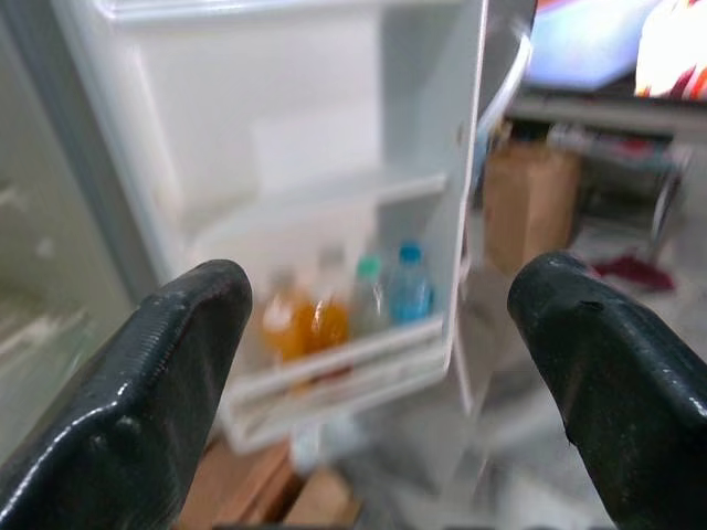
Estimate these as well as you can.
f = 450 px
[INFO] the point at column 231, row 82 camera distance (centimeters): 44.4
[INFO] distance camera to the point at column 83, row 348 (centimeters): 60.0
[INFO] distance between the point at column 326, row 342 and the point at column 444, row 183 (centimeters): 25.8
[INFO] range delta the point at column 449, row 489 minus the point at column 326, row 342 (centimeters): 22.7
[INFO] distance the point at column 420, row 507 to the point at column 83, row 348 (centimeters): 62.1
[INFO] the point at column 444, row 183 camera depth (centimeters): 54.9
[INFO] 3D distance between the point at column 449, row 489 and the point at column 472, row 99 (centimeters): 69.1
